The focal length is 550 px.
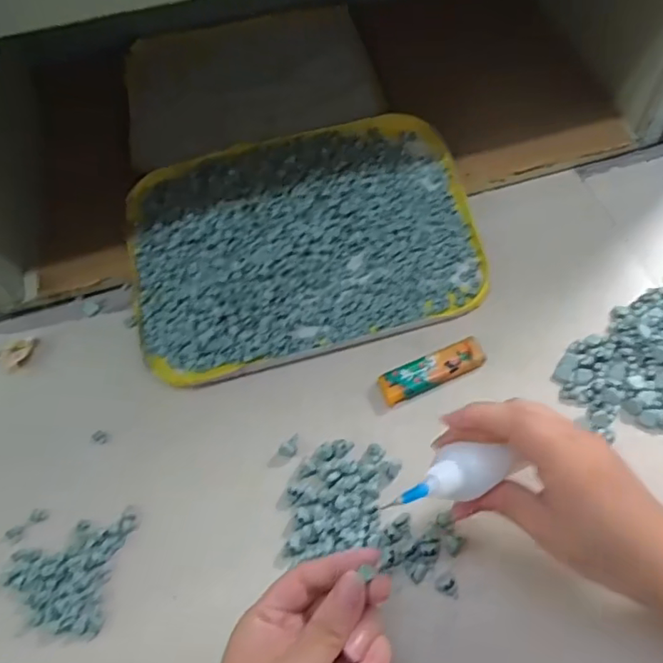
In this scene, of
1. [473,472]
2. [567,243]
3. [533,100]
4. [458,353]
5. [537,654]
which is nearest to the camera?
[473,472]

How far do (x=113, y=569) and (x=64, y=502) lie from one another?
5.9 centimetres

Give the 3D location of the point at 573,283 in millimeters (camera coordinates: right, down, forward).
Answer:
(202, -41, 434)

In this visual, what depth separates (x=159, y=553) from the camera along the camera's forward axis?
37.9 centimetres

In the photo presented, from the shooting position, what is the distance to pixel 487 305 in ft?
1.419

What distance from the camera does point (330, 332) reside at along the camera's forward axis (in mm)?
424

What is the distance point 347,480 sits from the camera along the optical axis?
1.222 feet

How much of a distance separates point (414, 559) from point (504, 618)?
61mm

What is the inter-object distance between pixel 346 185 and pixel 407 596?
1.026 ft

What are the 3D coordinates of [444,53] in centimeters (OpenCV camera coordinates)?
(11.0, -27.0, 50.3)

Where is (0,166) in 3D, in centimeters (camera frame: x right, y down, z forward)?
(-25.1, -12.9, 44.4)

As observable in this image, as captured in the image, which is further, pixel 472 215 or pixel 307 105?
pixel 307 105

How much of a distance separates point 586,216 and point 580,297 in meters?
0.082

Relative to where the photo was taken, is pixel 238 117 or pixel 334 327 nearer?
pixel 334 327

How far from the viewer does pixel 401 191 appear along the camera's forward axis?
1.511 ft

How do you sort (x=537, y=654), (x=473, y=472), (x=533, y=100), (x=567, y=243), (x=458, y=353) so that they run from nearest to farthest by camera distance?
(x=473, y=472)
(x=537, y=654)
(x=458, y=353)
(x=567, y=243)
(x=533, y=100)

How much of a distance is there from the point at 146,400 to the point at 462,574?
0.250m

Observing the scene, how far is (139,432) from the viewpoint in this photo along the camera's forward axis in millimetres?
422

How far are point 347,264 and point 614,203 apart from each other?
0.802 feet

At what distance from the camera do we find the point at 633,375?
1.246 feet

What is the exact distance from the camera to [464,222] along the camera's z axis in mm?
451

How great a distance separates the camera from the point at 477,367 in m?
0.400

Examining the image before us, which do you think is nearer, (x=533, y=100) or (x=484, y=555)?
(x=484, y=555)
